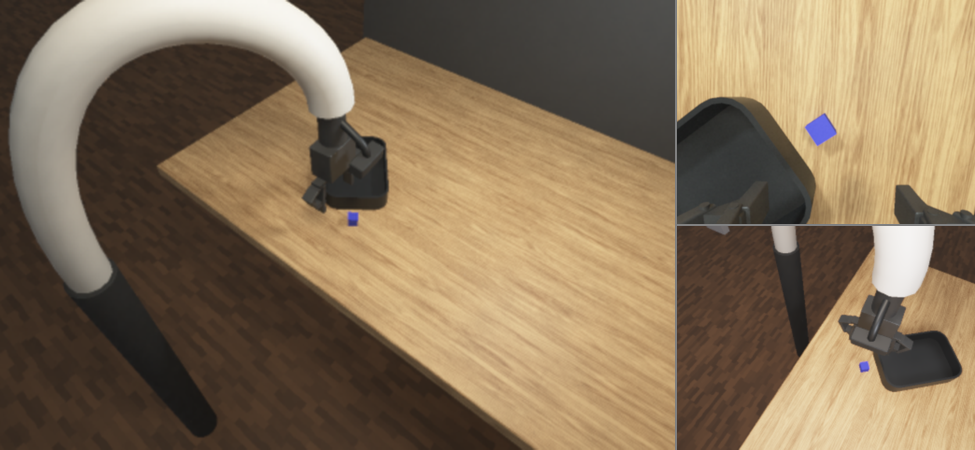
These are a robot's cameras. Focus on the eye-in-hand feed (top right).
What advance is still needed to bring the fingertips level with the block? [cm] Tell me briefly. 4.4 cm more.
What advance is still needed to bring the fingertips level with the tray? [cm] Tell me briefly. 6.1 cm more.
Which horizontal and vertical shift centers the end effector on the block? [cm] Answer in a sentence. The offset is 0.9 cm to the left and 3.6 cm up.
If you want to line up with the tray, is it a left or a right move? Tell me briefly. From what I can see, left.
